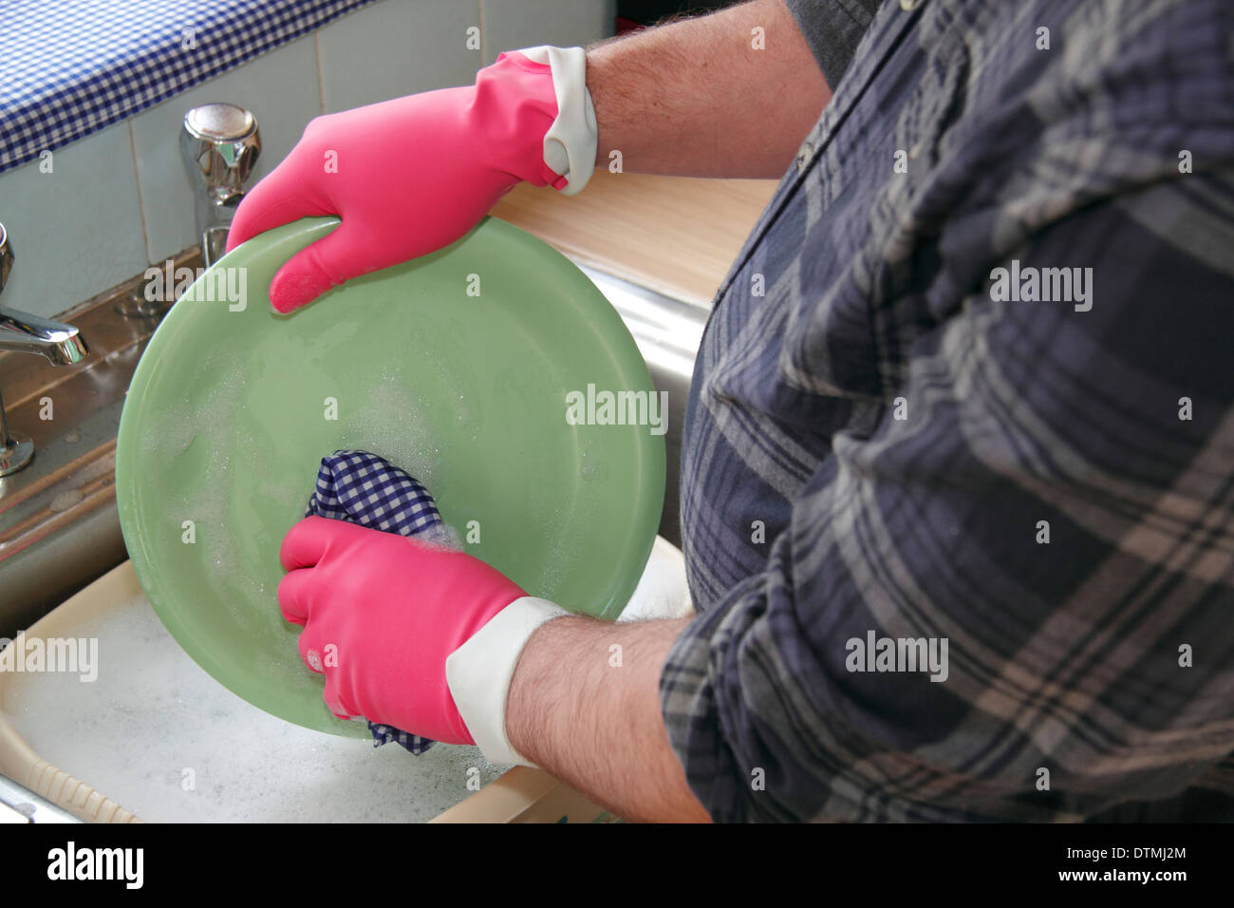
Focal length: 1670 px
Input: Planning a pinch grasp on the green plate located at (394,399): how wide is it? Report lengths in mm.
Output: ~263 millimetres
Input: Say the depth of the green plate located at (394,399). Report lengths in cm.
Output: ~86.8 centimetres
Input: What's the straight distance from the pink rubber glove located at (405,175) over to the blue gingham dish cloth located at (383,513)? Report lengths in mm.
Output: ~164 millimetres
